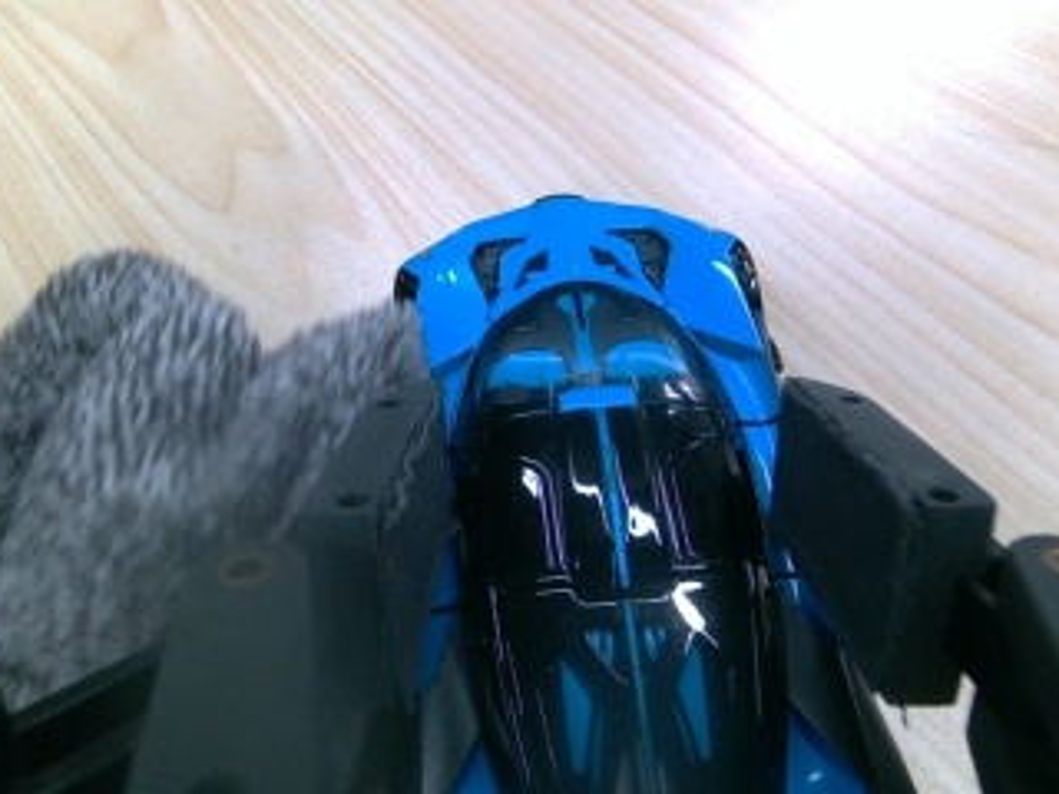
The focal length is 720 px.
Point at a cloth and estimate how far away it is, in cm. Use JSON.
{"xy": [143, 441], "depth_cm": 9.9}
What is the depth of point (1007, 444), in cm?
13.6
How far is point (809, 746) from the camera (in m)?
0.076
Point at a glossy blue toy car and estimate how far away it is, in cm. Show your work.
Position in the image: (603, 362)
Endpoints: (460, 525), (771, 484)
Apparent size = √((771 - 460)² + (525 - 484)²) = 314 px
Physical size ≈ 4.1 cm
Distance from the camera = focal length · physical size / apparent size = 720 · 4.1 / 314 = 9.4 cm
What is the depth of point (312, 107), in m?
0.199
